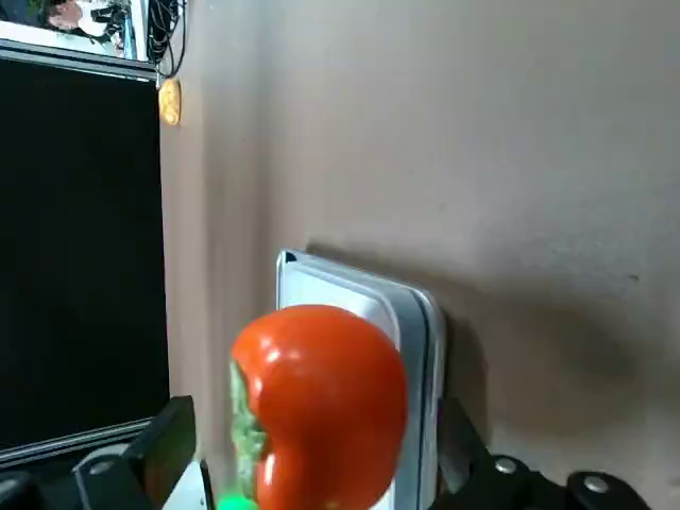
Work out how far the gripper fingertips are from the tomato @ (320, 398).

1.7 centimeters

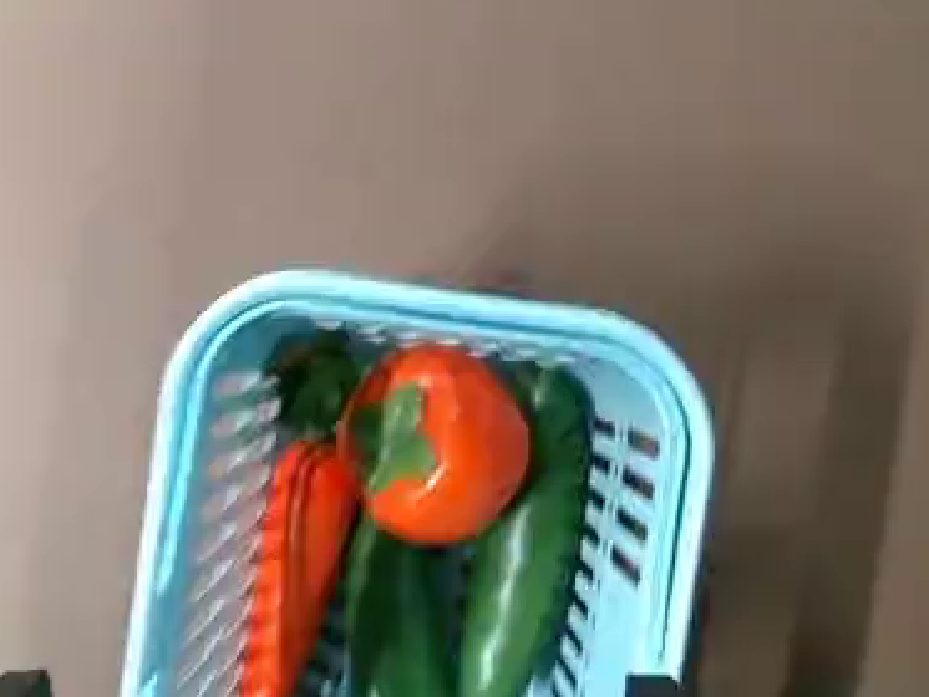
Work out how far the gripper fingertips are from the long orange carrot-like vegetable.

32.0 centimeters

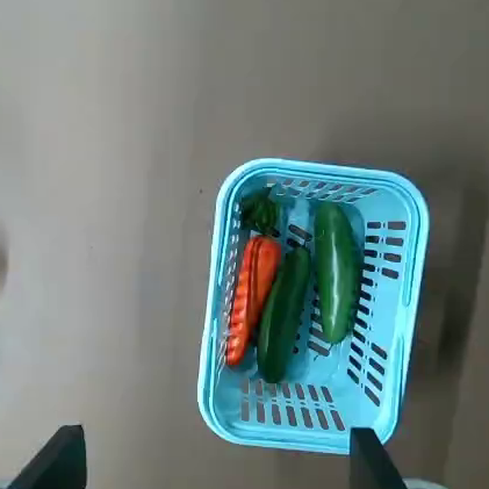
Work out how far the gripper fingertips are from the basket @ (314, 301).

43.4 centimeters

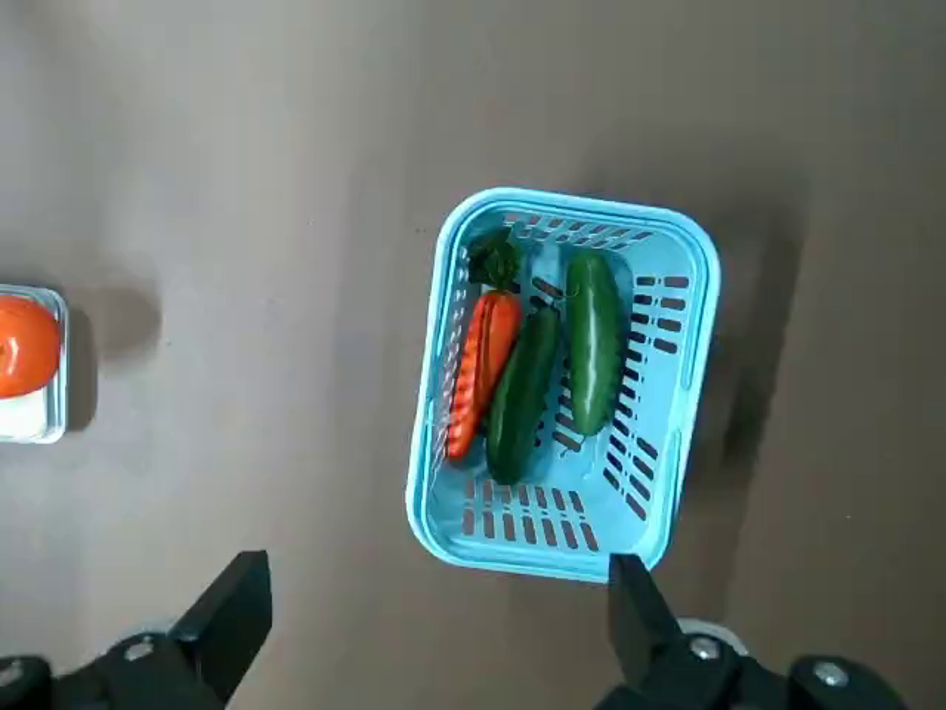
Work out how far the gripper fingertips are from the basket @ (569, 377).

40.2 centimeters

